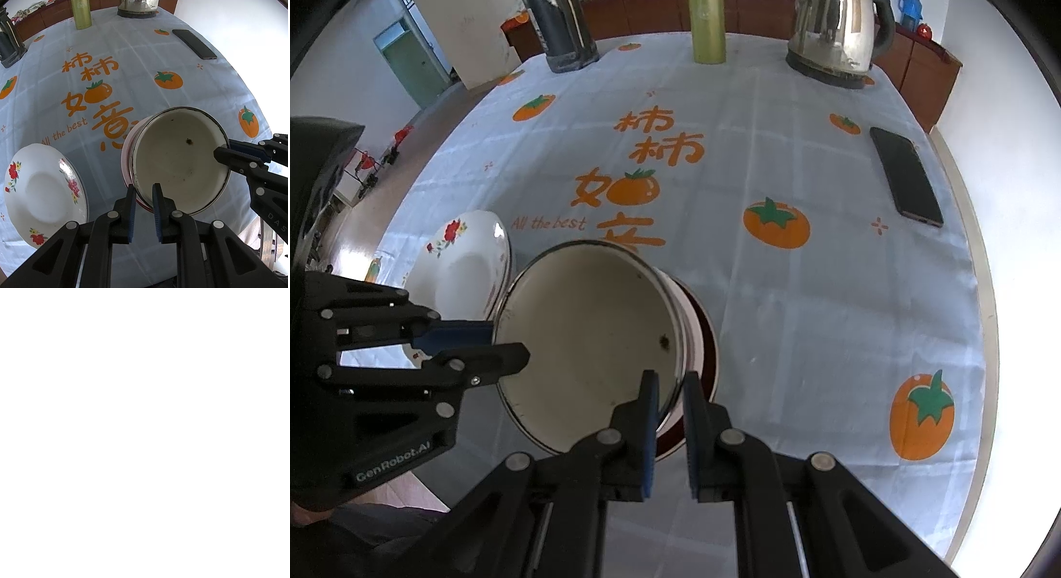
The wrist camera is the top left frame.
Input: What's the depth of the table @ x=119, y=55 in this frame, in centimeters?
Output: about 27.6 cm
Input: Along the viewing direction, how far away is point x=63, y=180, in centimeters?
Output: about 17.0 cm
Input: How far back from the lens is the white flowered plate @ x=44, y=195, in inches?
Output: about 6.7 in
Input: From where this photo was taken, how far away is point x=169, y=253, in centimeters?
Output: about 17.8 cm
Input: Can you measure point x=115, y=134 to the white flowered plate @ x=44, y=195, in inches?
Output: about 6.4 in
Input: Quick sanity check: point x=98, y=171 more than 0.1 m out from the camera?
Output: yep
